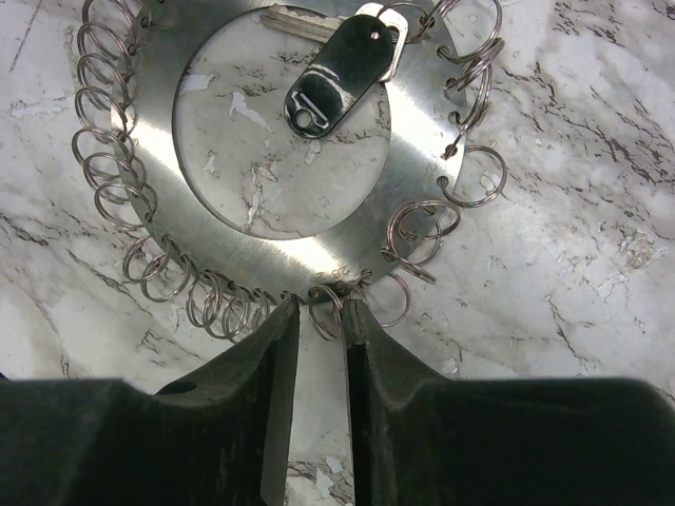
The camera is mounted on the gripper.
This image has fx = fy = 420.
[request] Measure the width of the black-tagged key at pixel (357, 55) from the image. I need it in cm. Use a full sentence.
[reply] To grasp the black-tagged key at pixel (357, 55), the gripper must open about 2.1 cm.
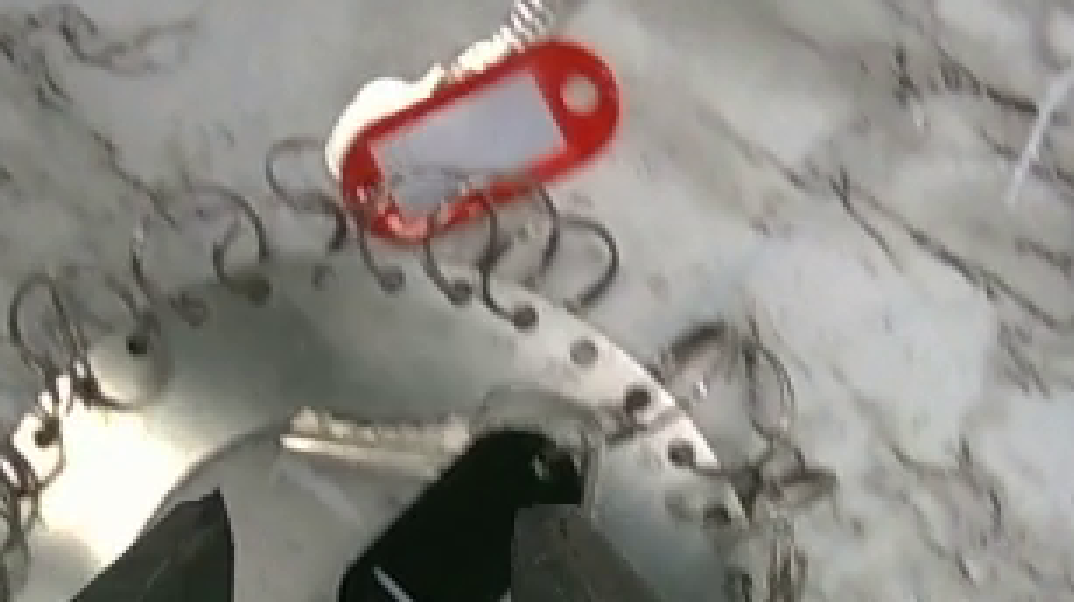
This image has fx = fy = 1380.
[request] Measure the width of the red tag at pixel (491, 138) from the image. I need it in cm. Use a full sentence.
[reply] To grasp the red tag at pixel (491, 138), the gripper must open about 2.2 cm.
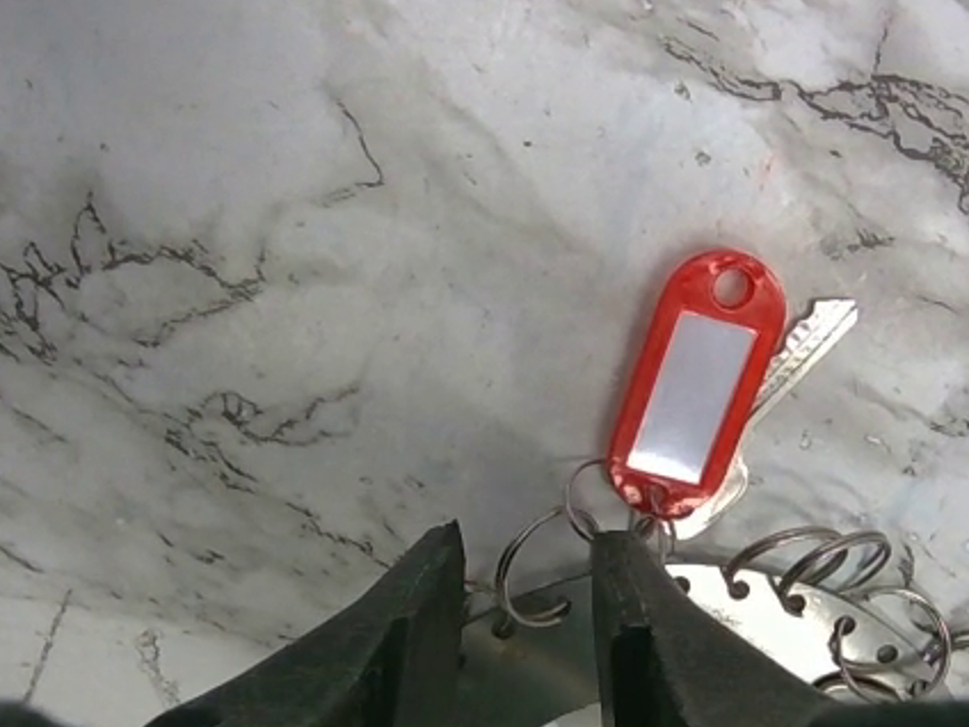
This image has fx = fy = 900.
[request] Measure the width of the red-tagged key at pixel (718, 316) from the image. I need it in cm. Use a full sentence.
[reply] To grasp the red-tagged key at pixel (718, 316), the gripper must open about 2.2 cm.
